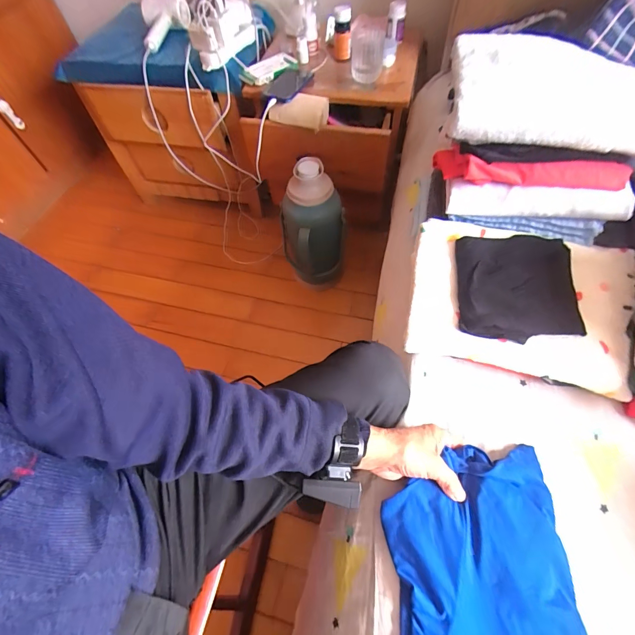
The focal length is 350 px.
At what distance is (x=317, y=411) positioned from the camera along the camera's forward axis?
0.386 m

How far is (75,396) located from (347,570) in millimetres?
390

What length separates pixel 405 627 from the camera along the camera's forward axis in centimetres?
37.4

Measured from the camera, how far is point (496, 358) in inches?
19.05

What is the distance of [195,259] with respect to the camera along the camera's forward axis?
3.877 feet

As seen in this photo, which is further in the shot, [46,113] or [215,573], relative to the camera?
[46,113]

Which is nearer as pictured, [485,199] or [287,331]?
[485,199]

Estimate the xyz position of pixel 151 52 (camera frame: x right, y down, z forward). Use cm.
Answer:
(-43.0, -68.5, 89.4)

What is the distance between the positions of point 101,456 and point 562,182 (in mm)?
659

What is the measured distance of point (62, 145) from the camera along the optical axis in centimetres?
123.1

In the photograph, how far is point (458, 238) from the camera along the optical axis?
546mm

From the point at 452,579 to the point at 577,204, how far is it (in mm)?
532

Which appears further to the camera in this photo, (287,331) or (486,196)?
(287,331)

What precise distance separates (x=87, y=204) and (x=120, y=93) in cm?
55.0

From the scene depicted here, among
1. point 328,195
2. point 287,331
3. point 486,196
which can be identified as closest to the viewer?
point 486,196

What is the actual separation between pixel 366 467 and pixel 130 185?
136.2 centimetres

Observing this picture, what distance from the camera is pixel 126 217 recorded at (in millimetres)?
1321

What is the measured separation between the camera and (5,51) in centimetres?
104.4

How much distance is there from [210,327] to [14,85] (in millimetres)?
995

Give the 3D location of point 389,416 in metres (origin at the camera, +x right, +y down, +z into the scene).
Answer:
(0.092, 0.125, 0.438)

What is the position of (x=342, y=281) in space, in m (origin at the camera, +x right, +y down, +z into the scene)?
(0.080, -0.115, 1.098)

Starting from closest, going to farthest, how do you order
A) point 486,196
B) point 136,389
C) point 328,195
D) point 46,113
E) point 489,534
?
1. point 136,389
2. point 489,534
3. point 486,196
4. point 328,195
5. point 46,113

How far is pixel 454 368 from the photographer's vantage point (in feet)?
1.646
